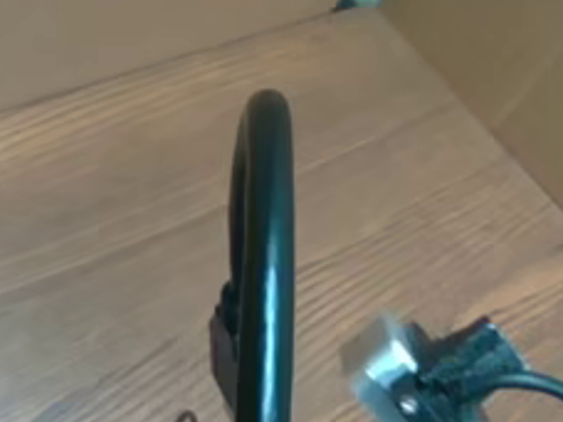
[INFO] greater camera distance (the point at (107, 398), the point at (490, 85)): the point at (490, 85)
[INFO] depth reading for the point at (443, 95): 99 cm
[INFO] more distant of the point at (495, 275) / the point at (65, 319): the point at (495, 275)
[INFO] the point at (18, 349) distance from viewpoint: 59 cm
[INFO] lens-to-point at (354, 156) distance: 86 cm
